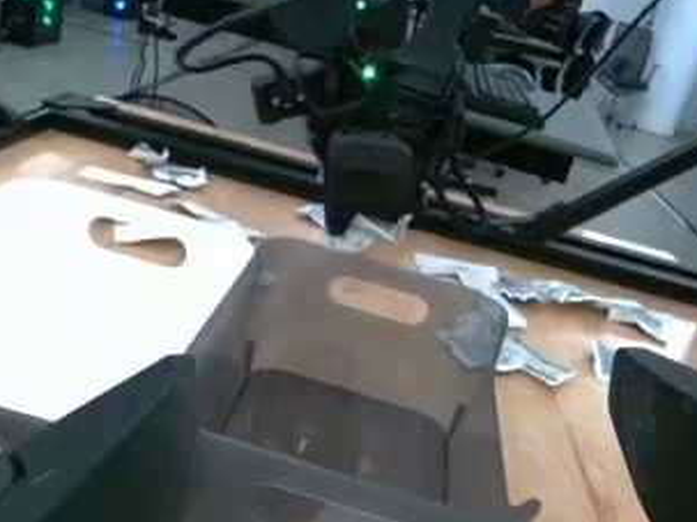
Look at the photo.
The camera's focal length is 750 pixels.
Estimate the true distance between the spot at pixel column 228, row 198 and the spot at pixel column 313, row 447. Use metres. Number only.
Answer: 0.356
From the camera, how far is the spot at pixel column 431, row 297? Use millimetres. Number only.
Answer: 416
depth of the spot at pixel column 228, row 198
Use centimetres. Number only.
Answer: 69.4
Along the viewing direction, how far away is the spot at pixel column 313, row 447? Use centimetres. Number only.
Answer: 38.8
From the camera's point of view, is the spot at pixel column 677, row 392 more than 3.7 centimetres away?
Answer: Yes.
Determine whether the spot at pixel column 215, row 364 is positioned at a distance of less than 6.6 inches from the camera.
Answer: No.
